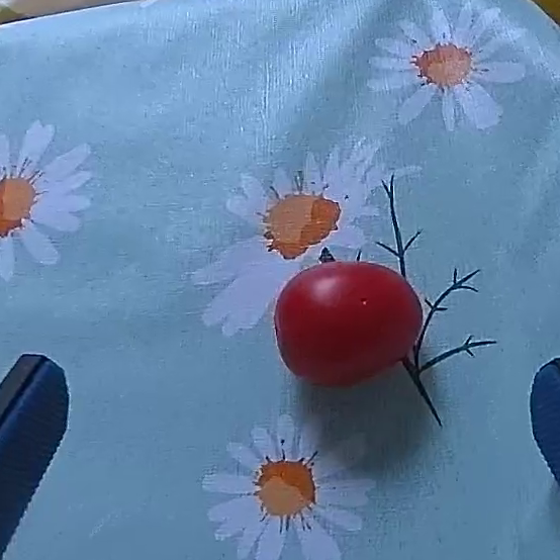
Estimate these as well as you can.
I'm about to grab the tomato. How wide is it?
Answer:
To grasp the tomato, the gripper must open about 3.4 centimeters.
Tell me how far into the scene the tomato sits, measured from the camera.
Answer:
Measured from the camera, the tomato is 13.7 centimeters away.
